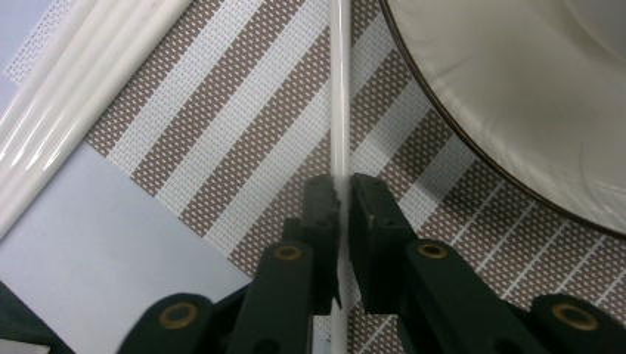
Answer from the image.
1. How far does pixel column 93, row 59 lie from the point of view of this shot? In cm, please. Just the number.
11.1
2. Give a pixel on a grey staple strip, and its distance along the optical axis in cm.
Not in this picture
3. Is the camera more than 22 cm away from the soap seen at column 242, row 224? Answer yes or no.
Not visible
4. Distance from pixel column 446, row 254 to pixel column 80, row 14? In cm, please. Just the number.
14.0
